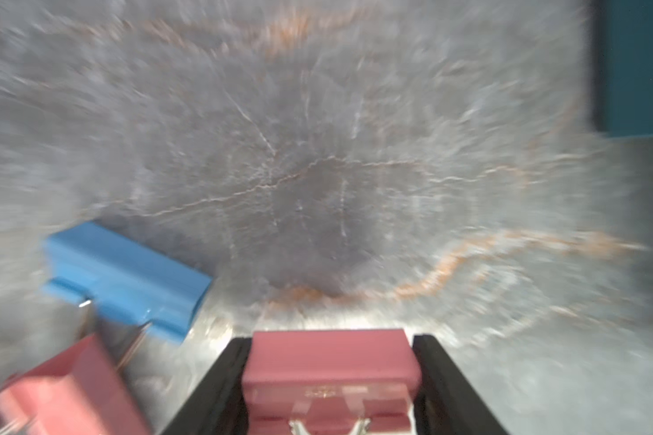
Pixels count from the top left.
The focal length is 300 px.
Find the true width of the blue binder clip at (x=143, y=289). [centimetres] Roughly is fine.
approximately 3 centimetres

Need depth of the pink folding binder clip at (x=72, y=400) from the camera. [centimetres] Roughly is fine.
approximately 9 centimetres

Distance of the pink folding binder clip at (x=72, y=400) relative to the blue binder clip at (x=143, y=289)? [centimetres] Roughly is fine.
approximately 4 centimetres

